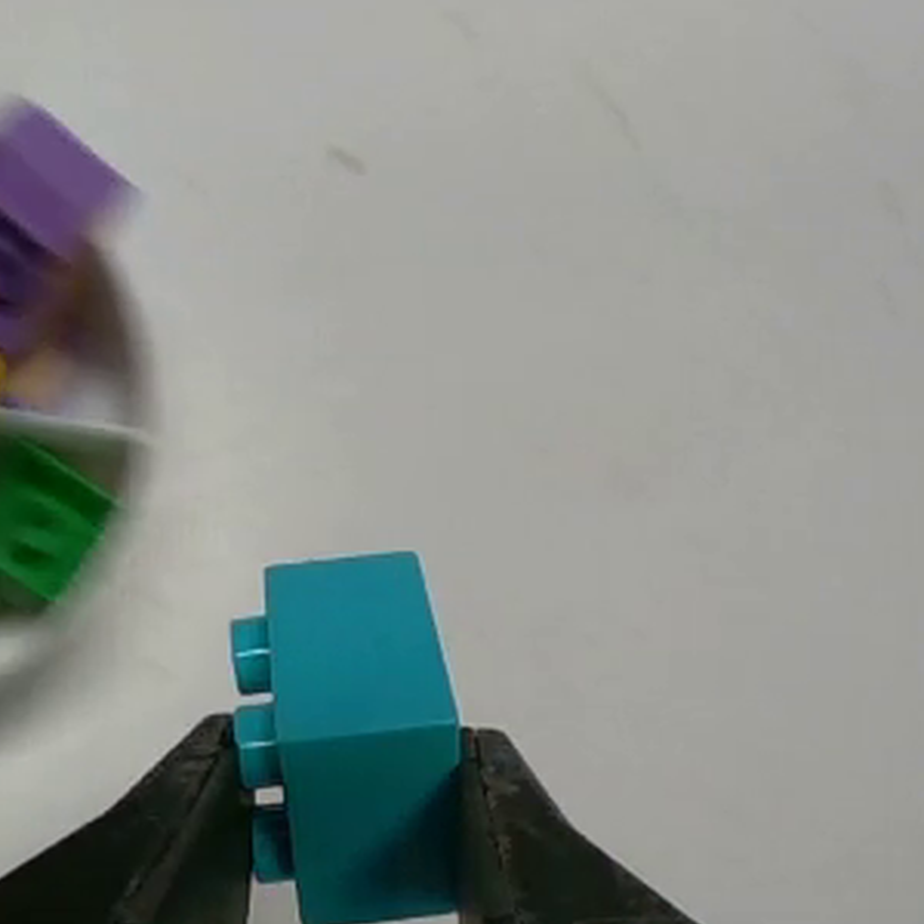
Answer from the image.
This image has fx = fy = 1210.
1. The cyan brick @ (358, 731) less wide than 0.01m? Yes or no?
no
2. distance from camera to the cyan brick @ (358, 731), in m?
Approximately 0.132m.
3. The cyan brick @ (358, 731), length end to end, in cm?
4.5cm or so.
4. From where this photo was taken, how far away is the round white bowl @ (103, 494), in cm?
Its depth is about 29.4cm.
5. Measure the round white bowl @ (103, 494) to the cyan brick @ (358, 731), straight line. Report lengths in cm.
Roughly 18.1cm in a straight line.
